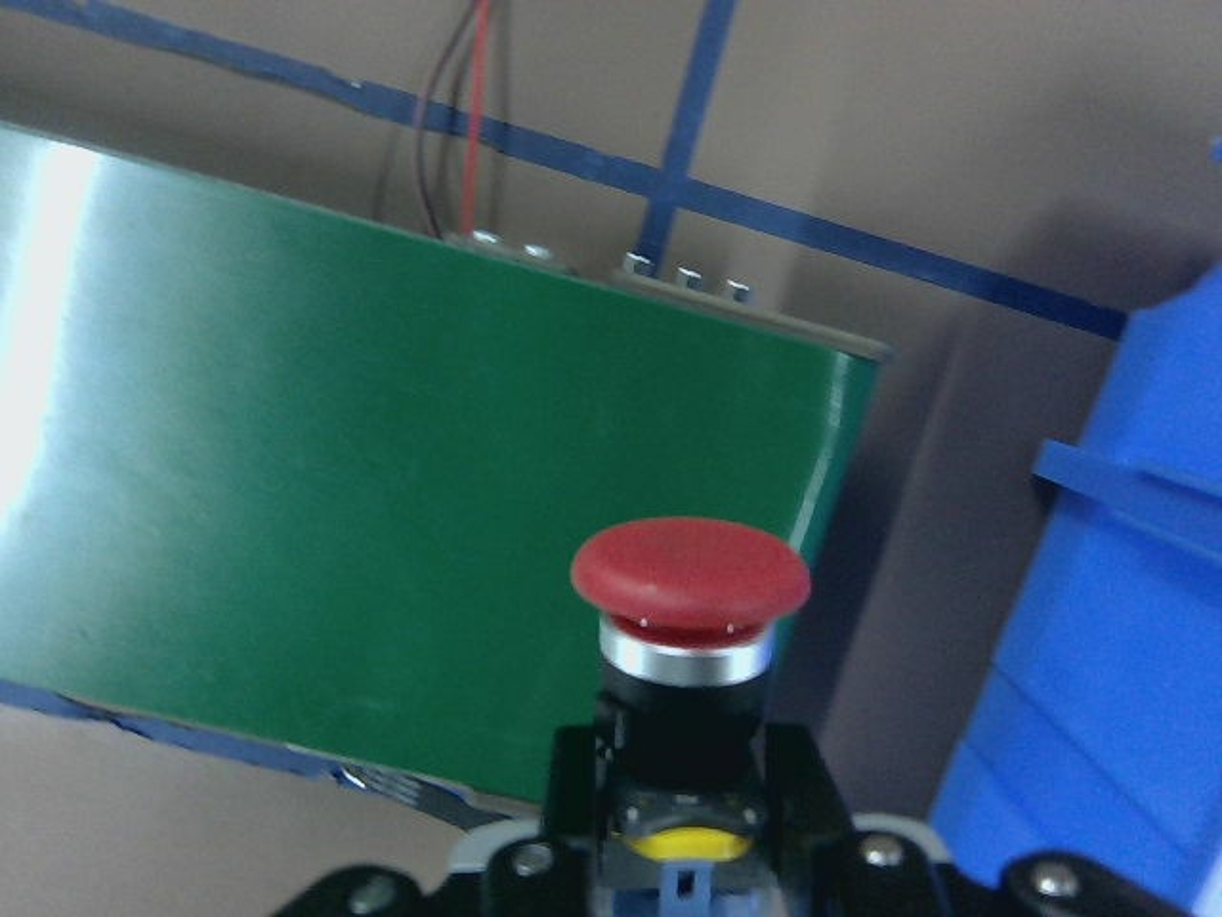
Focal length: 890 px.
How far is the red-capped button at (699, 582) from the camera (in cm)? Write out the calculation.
Real size ≈ 3.9 cm
Edges: (573, 582), (808, 582)
Size in pixels = 808 - 573 = 235 px
Depth = focal length * real size / size in pixels = 890 * 3.9 / 235 = 14.8 cm
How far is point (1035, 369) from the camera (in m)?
0.315
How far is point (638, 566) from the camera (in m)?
0.146
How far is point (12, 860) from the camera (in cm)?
34.4
